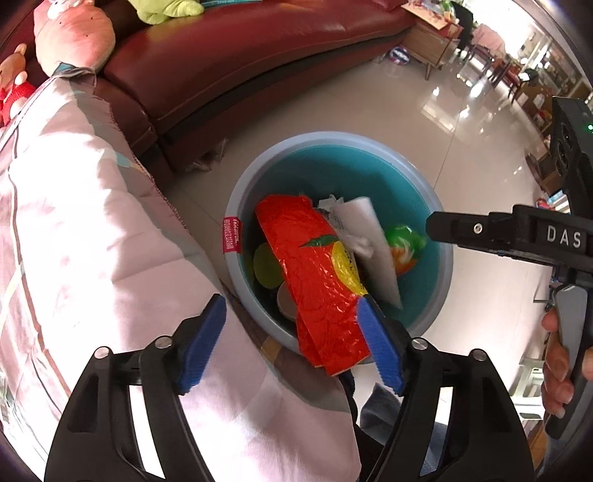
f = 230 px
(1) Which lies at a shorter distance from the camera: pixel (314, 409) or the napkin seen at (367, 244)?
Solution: It's pixel (314, 409).
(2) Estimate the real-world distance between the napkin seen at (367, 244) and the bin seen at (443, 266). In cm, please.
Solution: My estimate is 8.9 centimetres.
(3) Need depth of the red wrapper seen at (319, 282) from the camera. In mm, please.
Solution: Looks like 186 millimetres.
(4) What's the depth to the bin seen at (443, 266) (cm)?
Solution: The bin seen at (443, 266) sits about 20.0 centimetres away.
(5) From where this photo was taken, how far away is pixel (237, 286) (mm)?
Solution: Close to 173 millimetres.
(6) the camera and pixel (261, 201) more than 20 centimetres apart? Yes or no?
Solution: Yes.
